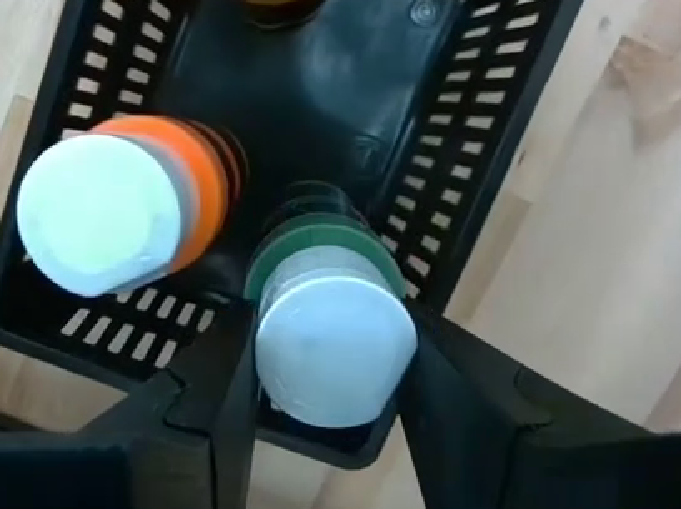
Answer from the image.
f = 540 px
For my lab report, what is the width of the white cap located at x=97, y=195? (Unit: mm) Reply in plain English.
For the white cap located at x=97, y=195, the width is 25 mm.
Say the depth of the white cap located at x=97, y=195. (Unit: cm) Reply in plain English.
The range from the camera to the white cap located at x=97, y=195 is 8.2 cm.
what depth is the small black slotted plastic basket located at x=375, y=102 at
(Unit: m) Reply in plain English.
Along the camera's viewing axis, the small black slotted plastic basket located at x=375, y=102 is 0.176 m out.
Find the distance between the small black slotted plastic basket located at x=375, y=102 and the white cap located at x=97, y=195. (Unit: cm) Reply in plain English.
Measured in 3D, the distance from the small black slotted plastic basket located at x=375, y=102 to the white cap located at x=97, y=195 is 11.8 cm.
